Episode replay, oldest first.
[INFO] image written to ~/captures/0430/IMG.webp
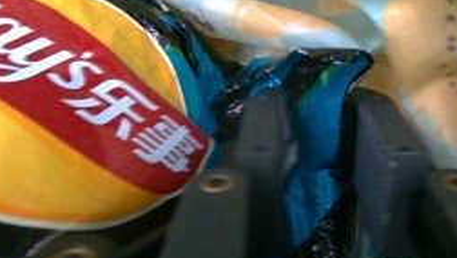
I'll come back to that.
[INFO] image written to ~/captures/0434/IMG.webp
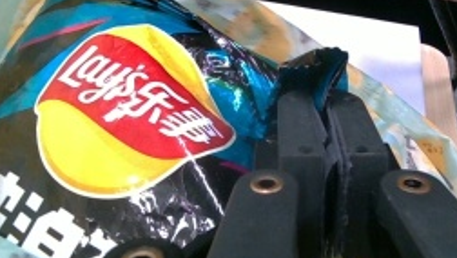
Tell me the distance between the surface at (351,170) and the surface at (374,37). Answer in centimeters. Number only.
34.2

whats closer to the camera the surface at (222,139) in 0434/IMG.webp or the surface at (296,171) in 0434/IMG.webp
surface at (296,171) in 0434/IMG.webp

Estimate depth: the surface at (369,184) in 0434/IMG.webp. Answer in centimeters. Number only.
7.9

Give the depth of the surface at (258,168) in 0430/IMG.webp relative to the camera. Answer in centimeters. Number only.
7.4

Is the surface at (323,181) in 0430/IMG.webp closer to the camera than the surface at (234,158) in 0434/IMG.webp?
yes

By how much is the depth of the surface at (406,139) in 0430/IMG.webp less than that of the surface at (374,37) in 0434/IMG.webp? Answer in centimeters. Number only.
30.8

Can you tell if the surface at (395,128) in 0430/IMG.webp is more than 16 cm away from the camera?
no

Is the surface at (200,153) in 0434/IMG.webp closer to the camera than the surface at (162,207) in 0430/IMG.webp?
no

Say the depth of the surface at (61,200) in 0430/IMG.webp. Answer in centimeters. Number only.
8.2

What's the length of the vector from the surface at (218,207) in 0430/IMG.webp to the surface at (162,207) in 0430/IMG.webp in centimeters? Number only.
2.3

